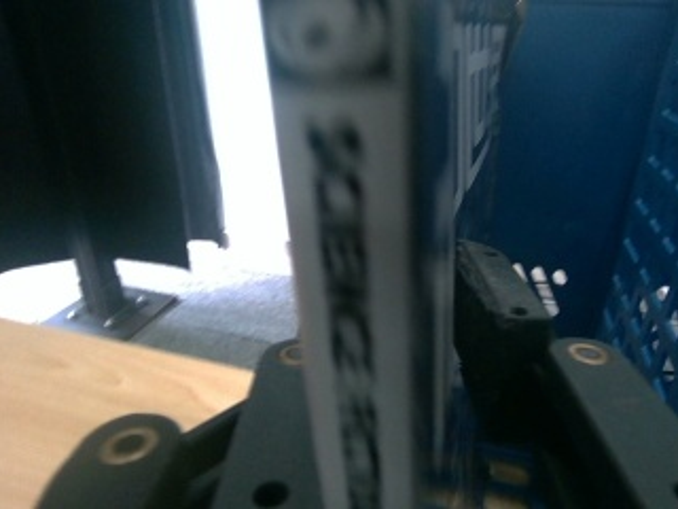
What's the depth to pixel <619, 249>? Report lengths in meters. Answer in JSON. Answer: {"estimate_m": 0.197}
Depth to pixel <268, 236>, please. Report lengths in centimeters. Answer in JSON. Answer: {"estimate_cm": 191.1}
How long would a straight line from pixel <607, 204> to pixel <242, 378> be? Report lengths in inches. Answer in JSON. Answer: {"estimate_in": 11.0}
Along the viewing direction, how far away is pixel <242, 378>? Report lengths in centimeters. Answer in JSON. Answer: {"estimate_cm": 36.0}
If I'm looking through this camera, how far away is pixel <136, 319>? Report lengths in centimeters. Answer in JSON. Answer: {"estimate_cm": 147.3}
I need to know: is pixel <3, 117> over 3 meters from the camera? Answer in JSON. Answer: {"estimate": false}
